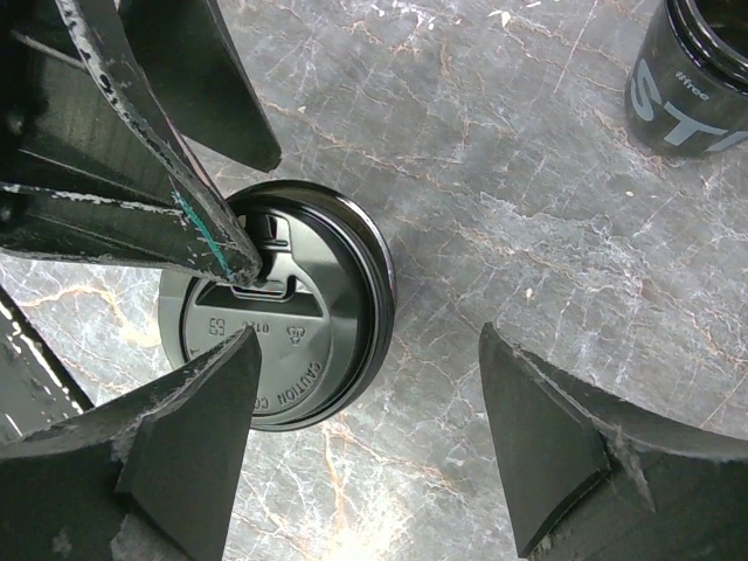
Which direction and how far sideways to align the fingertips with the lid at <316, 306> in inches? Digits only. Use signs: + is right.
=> -0.7
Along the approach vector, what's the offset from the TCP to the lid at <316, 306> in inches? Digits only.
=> 0.9
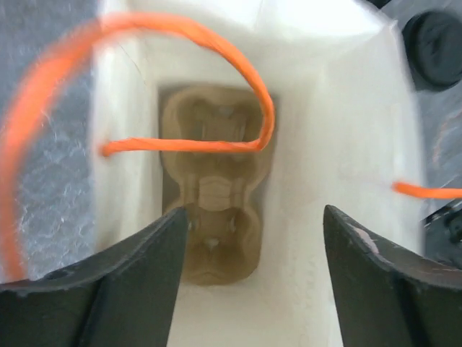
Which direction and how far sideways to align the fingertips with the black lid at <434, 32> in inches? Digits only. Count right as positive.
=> 7.6
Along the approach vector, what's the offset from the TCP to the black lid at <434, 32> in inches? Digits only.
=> 9.7
